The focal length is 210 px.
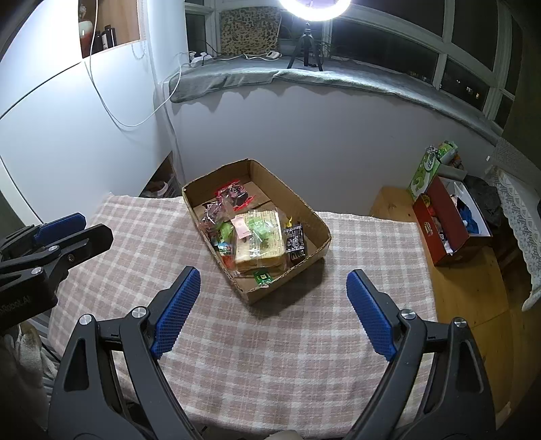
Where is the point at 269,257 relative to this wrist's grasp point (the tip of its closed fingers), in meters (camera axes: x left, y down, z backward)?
(0.004, 0.030, -0.185)

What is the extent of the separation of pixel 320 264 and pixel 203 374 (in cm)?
26.8

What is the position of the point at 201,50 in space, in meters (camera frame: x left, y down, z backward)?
(0.433, -1.011, -0.943)

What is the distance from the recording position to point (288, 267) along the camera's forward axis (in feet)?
1.077

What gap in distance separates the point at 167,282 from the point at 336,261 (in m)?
0.305

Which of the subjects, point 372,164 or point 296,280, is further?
point 372,164

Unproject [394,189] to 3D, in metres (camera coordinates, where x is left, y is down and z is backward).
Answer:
(-0.578, -0.117, -0.854)

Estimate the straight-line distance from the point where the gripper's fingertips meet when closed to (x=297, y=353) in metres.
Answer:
0.209

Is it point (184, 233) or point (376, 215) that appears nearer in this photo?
point (184, 233)

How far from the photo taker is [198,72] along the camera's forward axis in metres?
0.613

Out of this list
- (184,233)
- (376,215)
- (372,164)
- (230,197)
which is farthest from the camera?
(376,215)

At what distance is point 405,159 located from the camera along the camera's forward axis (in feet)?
2.407

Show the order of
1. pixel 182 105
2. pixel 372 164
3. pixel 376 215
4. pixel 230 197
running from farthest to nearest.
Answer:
pixel 376 215 > pixel 372 164 > pixel 182 105 > pixel 230 197

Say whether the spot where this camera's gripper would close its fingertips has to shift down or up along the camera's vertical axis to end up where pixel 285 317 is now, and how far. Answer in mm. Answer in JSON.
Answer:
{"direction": "down", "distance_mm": 122}

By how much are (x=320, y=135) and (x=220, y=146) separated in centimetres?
40.1

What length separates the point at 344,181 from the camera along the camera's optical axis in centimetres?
87.6

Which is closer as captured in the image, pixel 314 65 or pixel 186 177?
pixel 314 65

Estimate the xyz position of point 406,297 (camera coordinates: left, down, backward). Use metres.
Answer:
(-0.244, 0.151, -0.298)

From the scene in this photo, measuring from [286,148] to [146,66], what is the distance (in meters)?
0.645

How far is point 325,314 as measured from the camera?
29.3 centimetres

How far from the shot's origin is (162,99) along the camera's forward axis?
0.647 m

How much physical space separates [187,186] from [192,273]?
32.9 cm

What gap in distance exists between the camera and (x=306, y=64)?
656 millimetres

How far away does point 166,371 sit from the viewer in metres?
0.219

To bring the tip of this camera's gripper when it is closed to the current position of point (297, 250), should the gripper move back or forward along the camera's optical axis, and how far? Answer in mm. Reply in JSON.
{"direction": "forward", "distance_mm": 185}

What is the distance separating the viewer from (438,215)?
2.038 ft

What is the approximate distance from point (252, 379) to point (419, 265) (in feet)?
1.205
